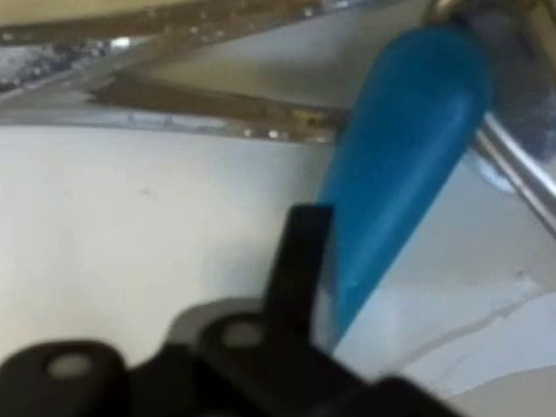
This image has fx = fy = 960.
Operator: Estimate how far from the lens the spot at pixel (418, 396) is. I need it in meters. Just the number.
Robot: 0.097
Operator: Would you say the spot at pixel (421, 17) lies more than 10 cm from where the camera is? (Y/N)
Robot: Y
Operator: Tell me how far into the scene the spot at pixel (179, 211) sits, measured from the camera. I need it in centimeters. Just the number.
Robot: 20.5
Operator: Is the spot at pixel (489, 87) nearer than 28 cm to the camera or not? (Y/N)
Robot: Y
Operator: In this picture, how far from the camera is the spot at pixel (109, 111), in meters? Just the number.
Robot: 0.196
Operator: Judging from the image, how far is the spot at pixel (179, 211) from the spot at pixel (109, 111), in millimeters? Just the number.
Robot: 25
